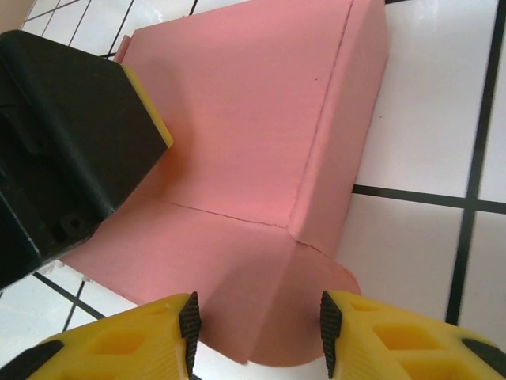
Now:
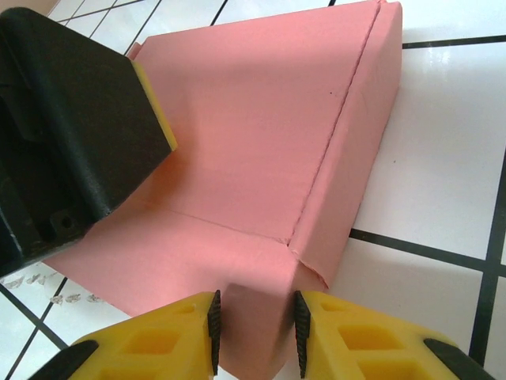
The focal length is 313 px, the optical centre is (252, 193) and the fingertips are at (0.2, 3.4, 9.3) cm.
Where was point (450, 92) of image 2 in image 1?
[440, 43]
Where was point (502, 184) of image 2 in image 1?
[481, 129]
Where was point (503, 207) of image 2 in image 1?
[481, 149]
